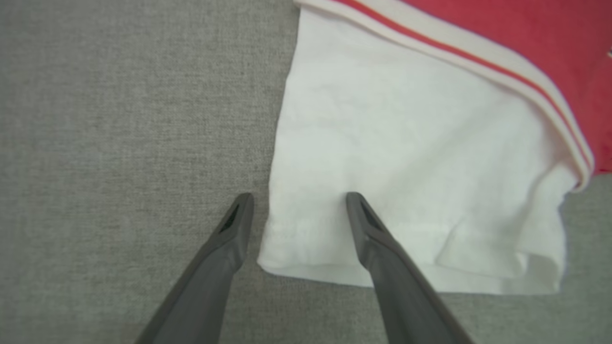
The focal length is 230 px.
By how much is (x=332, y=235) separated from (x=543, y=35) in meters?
0.152

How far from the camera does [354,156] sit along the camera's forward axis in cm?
10.4

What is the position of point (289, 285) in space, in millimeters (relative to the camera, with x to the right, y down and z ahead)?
(-6, 42, 95)

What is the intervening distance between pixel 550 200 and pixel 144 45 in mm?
205

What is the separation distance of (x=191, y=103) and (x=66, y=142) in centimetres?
5.5

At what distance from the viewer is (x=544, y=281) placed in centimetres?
10.5

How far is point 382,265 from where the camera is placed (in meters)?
0.073

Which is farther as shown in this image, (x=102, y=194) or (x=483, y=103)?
(x=483, y=103)

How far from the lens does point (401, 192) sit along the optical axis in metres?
0.104

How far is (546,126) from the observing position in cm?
11.2

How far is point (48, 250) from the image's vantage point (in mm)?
89

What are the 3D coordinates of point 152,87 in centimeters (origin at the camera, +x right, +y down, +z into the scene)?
(-6.6, -4.1, 10.0)

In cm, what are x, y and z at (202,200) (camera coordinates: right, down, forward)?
(-4.1, 0.8, 9.5)

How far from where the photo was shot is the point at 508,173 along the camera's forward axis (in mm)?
109

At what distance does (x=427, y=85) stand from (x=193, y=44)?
11.1cm

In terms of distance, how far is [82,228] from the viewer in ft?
0.296

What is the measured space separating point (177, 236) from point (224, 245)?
3.0 cm

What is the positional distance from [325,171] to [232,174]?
0.128 feet

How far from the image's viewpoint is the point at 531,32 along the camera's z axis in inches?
4.46

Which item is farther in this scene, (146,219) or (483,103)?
(483,103)
